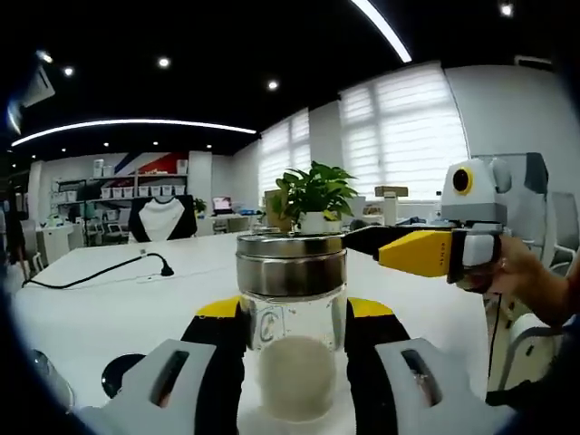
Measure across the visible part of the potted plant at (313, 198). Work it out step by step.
True size ≈ 34.1 cm
Endpoints: (282, 191), (348, 206)
Size in the image = √((348 − 282)² + (206 − 191)²) = 68 px
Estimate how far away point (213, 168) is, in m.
4.827
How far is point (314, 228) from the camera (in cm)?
83.7
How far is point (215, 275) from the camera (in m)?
0.414
